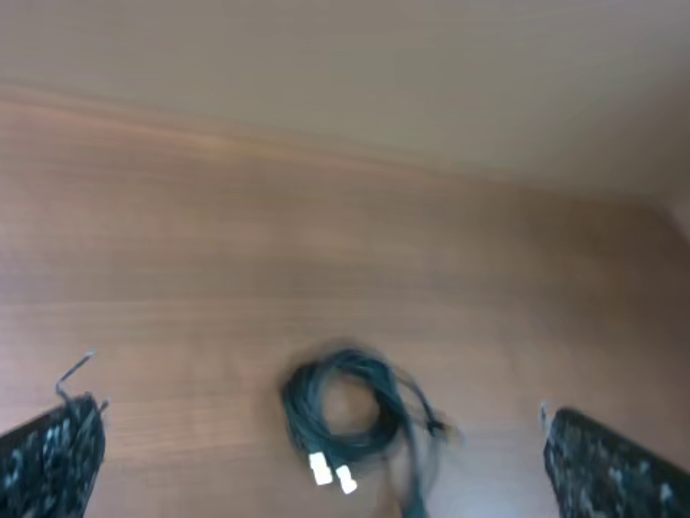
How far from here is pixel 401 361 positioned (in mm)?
498

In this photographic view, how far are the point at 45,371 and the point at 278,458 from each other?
0.654ft

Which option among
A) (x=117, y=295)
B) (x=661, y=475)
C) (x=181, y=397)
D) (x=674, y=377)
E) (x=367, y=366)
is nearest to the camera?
(x=661, y=475)

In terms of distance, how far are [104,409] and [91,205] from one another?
0.206 m

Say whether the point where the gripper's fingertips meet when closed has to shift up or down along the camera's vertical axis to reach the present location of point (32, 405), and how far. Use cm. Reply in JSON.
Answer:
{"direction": "down", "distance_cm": 7.6}

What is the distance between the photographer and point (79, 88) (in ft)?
1.635

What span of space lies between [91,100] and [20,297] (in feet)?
0.816

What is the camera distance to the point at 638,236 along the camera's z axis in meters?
0.851

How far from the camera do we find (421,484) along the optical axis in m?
0.430

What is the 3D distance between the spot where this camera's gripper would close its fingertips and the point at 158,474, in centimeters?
31.8

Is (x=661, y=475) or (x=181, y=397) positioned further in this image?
(x=181, y=397)

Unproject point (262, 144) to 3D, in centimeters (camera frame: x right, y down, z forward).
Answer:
(-10.7, -14.7, 59.9)

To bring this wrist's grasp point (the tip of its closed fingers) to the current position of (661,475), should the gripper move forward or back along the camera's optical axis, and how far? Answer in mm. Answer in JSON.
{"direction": "back", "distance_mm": 28}

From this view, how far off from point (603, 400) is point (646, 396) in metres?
0.083

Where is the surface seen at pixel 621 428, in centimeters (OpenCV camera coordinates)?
(33.6, 20.5, 57.0)

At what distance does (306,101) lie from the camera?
1.885ft

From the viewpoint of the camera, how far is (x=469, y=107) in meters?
0.634

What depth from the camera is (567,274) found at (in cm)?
70.1

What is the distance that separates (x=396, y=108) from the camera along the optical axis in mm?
611

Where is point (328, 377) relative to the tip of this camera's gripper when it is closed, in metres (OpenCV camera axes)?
(-0.013, 0.080, 0.354)

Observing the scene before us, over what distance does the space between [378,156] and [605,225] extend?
445 mm

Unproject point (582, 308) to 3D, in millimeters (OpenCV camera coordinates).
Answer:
(337, 70, 668)

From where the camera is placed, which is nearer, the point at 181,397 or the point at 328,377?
the point at 181,397

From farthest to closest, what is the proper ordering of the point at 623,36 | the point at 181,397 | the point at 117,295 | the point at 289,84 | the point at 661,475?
the point at 623,36, the point at 289,84, the point at 117,295, the point at 181,397, the point at 661,475

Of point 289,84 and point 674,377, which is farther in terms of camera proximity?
point 674,377

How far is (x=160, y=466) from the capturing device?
353 mm

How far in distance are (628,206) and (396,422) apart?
28.52 inches
